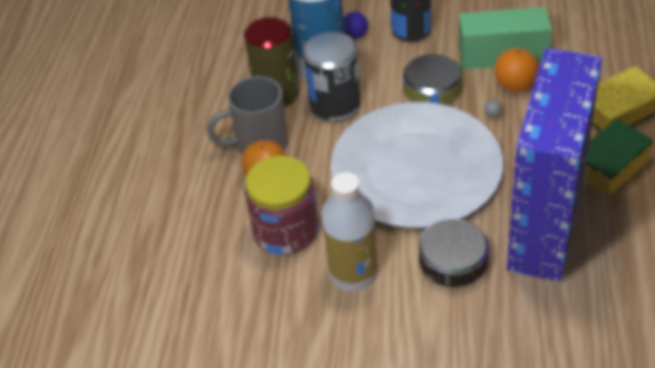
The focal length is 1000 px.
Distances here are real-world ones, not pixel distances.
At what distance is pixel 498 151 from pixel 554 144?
0.28m

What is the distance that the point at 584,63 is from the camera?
1.13 m

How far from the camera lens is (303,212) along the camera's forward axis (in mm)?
1208

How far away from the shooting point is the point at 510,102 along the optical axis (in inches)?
55.49

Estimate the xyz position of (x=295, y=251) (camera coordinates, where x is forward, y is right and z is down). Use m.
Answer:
(1.247, -0.039, 0.083)

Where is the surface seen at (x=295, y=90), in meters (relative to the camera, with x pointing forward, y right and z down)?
(1.428, -0.045, -0.134)

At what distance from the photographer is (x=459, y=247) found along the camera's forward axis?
3.930ft

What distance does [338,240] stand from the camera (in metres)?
1.14

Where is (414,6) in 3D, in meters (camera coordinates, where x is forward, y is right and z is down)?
(1.455, 0.128, -0.261)

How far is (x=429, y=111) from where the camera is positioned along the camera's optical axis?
1.39m

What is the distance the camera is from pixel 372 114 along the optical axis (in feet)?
4.57

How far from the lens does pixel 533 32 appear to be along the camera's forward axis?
4.643ft

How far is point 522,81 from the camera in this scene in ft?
4.55
